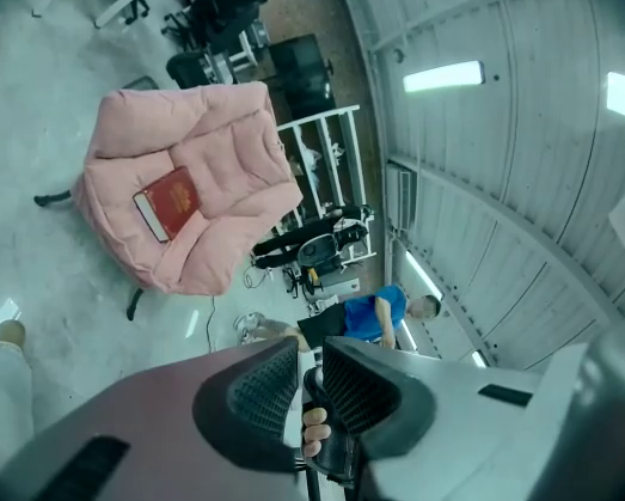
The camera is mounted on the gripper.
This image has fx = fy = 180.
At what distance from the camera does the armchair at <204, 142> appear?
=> Depth: 23.2 in.
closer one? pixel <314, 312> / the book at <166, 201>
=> Looks like the book at <166, 201>.
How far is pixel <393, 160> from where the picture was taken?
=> It's about 116.4 in away.
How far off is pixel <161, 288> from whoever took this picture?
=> I'd say 16.2 in.
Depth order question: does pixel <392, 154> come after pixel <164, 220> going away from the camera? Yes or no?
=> Yes.
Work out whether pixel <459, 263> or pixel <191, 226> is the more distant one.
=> That's pixel <459, 263>.
